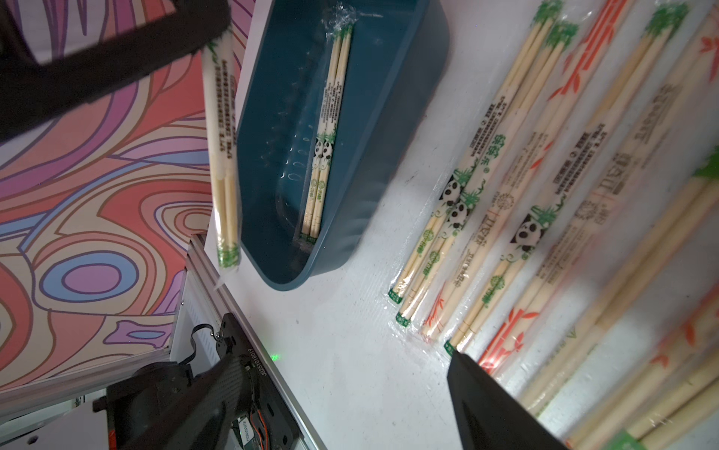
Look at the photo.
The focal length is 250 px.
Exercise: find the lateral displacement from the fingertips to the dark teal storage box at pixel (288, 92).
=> 69 mm to the left.
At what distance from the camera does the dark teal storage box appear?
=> 278 mm.
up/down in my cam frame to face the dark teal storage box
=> Up.
